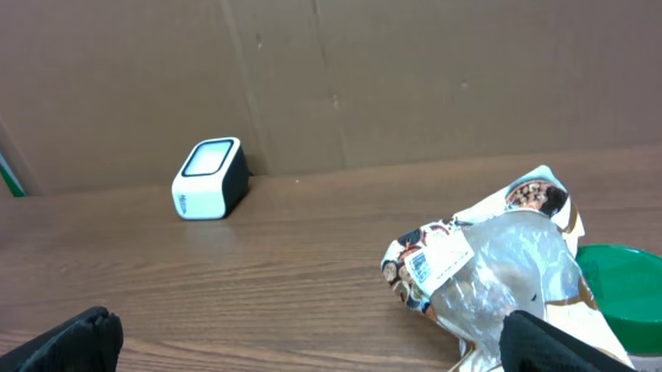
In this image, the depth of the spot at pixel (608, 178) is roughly 48 cm.
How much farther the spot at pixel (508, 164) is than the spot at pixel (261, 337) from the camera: 21 cm.
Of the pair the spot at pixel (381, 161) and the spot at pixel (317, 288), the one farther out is the spot at pixel (381, 161).
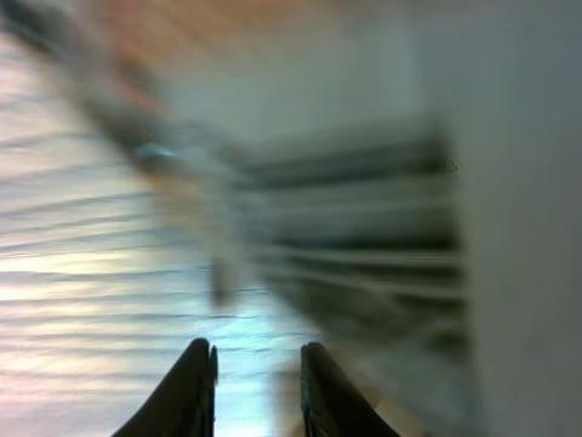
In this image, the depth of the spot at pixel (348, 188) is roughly 9 cm.
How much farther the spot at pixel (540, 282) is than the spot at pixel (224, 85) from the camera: 2 cm.
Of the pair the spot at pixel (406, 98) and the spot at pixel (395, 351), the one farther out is the spot at pixel (395, 351).
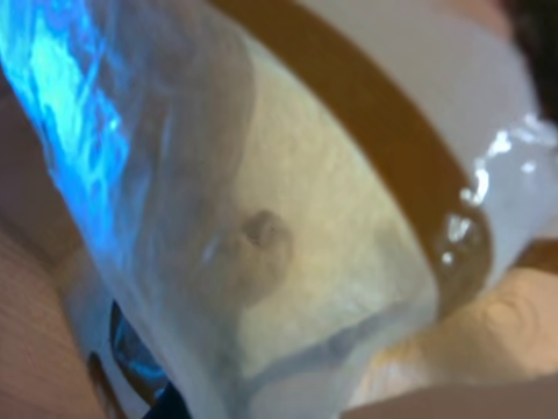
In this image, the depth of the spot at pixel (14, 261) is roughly 21 cm.
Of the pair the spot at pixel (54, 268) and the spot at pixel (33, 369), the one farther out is the spot at pixel (54, 268).
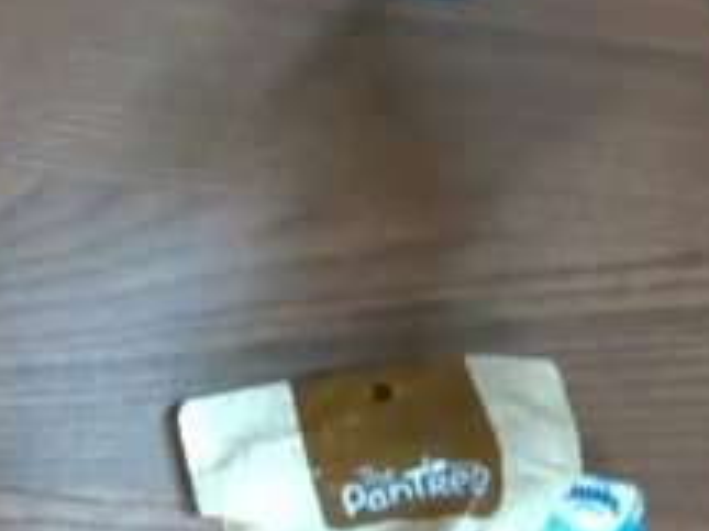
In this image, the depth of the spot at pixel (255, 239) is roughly 44 cm.
